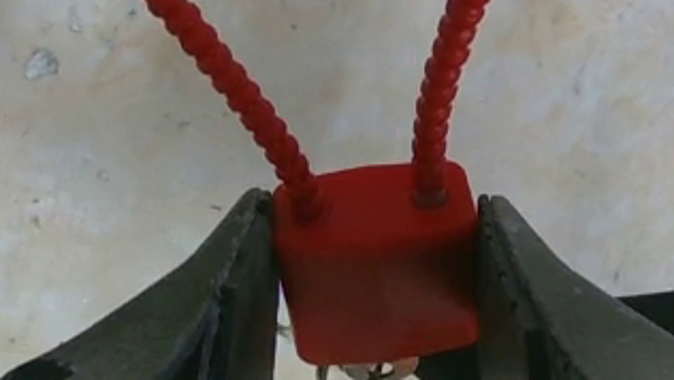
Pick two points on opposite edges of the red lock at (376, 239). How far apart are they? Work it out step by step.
True size ≈ 3.4 cm
Endpoints: (373, 168), (382, 362)
Size in the image = √((382 − 373)² + (362 − 168)²) = 194 px
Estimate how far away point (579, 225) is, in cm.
40.4
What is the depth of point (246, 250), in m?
0.113
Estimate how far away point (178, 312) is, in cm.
9.0
